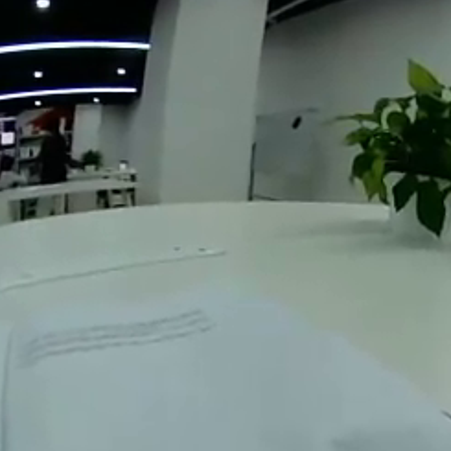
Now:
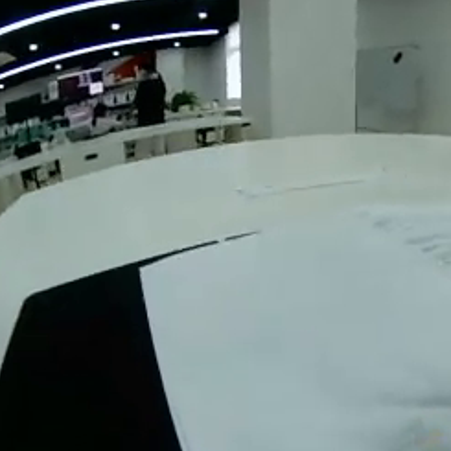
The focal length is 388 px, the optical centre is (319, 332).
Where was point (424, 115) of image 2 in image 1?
[315, 182]
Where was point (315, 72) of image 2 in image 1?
[210, 137]
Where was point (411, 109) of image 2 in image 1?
[305, 177]
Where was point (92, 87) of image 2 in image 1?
[4, 137]
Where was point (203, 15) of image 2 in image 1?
[122, 71]
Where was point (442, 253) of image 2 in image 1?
[57, 409]
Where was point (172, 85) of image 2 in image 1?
[83, 143]
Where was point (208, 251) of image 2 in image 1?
out of view
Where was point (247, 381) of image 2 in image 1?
out of view
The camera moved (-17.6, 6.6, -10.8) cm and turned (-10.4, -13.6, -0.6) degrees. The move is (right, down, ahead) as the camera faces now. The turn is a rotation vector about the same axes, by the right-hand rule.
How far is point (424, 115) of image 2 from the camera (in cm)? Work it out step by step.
Same point in image 1: (315, 182)
Lens distortion: too large to triangulate
Depth by eye ≈ 289.8 cm
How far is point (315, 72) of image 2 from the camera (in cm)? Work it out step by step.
Same point in image 1: (210, 137)
Lens distortion: too large to triangulate
Depth by eye ≈ 242.2 cm
